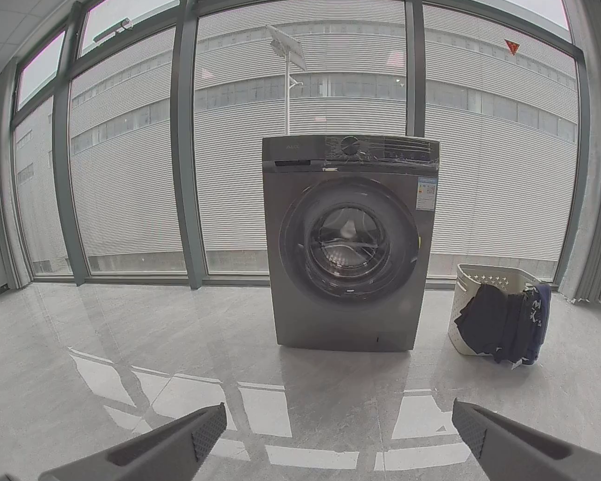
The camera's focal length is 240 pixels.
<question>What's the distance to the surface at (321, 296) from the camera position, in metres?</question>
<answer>Maybe 0.850 m.</answer>
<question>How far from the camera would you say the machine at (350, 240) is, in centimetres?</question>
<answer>82.1 cm, roughly.</answer>
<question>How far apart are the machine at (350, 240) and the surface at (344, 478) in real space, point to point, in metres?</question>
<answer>approx 0.718 m</answer>
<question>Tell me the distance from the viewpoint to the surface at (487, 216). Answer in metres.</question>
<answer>The surface at (487, 216) sits about 1.399 m away.</answer>
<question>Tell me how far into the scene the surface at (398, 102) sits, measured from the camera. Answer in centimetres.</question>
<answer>Around 132.9 cm.</answer>
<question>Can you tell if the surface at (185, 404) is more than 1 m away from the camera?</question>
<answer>No</answer>
